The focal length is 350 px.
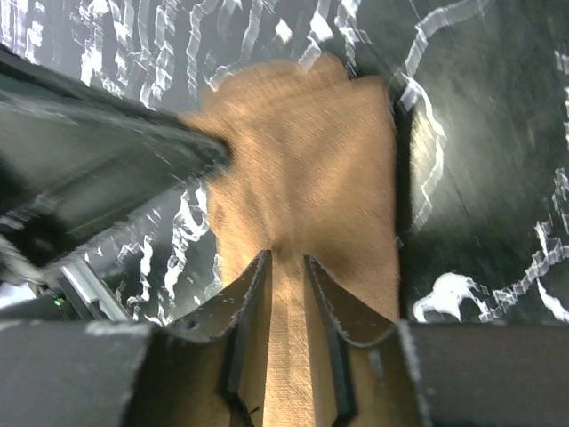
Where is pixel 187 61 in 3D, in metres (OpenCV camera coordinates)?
(-0.061, -0.094, 0.210)

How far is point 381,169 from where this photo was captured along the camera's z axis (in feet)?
0.42

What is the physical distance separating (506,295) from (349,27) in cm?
12.3

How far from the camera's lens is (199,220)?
0.23 m

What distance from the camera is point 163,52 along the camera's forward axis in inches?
8.78

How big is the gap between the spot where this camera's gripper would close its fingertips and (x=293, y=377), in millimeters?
52

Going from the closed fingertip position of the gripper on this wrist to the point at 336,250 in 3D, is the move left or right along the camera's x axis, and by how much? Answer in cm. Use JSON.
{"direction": "right", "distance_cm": 2.0}

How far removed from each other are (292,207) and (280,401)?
0.09m

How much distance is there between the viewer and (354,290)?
0.445ft

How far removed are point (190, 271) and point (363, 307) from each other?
0.581 ft

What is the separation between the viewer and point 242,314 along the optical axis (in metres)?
0.08

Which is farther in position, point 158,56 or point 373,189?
point 158,56

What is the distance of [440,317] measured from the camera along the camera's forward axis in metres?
0.14

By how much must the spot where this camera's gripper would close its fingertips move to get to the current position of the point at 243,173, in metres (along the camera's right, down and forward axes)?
(-0.015, -0.036, -0.017)

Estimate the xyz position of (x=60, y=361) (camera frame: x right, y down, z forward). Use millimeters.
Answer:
(-21, 13, 31)

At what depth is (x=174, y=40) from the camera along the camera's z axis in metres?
0.21

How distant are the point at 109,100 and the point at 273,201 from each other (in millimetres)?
71

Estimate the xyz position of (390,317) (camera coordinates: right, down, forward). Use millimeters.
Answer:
(42, 40, 141)

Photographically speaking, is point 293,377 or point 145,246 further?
point 145,246

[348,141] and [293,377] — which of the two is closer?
[348,141]

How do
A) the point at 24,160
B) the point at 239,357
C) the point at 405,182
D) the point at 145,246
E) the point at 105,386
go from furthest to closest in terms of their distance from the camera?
the point at 145,246 > the point at 405,182 > the point at 24,160 > the point at 239,357 > the point at 105,386

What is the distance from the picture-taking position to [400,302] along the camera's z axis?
151 millimetres

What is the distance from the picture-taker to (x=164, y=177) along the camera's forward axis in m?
0.13

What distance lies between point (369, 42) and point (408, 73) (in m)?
0.02

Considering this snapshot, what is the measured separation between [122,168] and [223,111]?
4.1 cm

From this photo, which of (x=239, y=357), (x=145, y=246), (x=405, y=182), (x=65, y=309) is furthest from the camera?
(x=65, y=309)

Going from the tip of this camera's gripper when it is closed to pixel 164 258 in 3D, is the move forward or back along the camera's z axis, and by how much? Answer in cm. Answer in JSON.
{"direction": "forward", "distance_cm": 11.1}
